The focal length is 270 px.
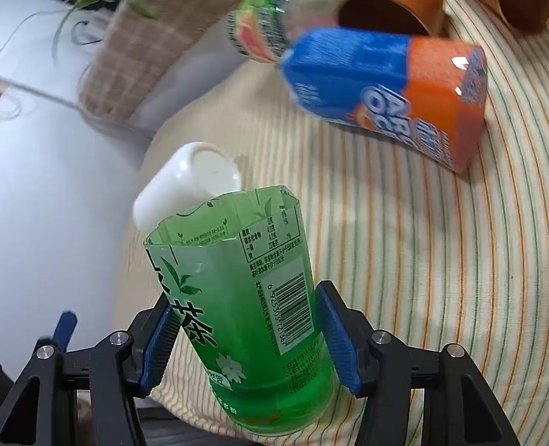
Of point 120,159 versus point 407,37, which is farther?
point 120,159

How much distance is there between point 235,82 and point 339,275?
0.279m

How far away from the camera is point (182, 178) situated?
0.196 m

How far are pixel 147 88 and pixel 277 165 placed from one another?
362 mm

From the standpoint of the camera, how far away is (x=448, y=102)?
3.12 inches

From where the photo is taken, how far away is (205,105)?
0.356 m

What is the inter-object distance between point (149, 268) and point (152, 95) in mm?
328

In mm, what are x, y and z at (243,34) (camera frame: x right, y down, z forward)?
(-24, -170, 196)

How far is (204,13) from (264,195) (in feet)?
1.047

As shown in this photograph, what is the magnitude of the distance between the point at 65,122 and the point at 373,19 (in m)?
0.605

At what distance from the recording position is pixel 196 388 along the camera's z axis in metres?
0.221

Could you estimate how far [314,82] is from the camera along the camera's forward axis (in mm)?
136

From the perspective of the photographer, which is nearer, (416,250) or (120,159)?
(416,250)

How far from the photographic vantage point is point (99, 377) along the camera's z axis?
5.1cm

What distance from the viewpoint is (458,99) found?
7.5cm

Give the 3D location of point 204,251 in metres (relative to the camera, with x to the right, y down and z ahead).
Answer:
(-0.020, 0.008, 0.073)

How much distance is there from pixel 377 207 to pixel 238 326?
113 millimetres

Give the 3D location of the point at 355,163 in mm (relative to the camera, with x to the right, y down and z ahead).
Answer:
(55, -40, 172)

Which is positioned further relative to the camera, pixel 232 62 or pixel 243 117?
pixel 232 62

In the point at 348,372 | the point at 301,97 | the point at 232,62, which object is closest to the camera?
the point at 348,372

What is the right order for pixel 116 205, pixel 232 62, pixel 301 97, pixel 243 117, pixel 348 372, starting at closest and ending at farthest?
pixel 348 372 → pixel 301 97 → pixel 243 117 → pixel 232 62 → pixel 116 205

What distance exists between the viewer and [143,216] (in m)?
0.230

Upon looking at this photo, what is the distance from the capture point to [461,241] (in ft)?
0.378
